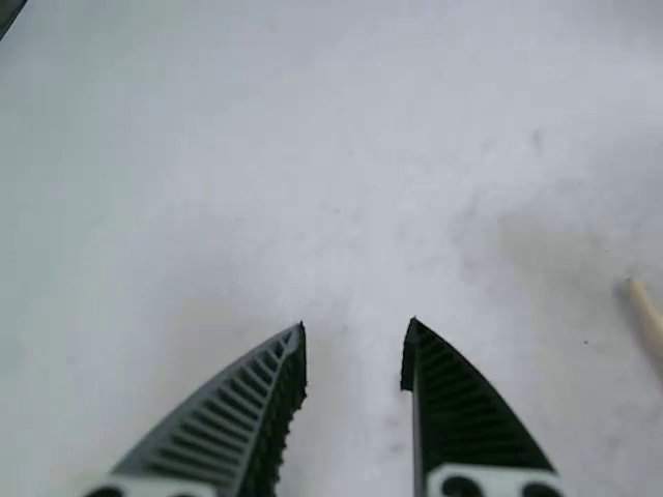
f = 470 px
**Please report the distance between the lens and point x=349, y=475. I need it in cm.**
17.1 cm

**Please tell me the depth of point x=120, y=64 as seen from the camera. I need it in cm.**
31.8 cm

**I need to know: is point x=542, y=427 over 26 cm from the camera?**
no

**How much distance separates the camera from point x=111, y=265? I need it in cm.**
24.2 cm

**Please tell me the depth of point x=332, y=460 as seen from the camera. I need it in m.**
0.175 m

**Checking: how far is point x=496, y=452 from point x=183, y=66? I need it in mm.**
293 mm

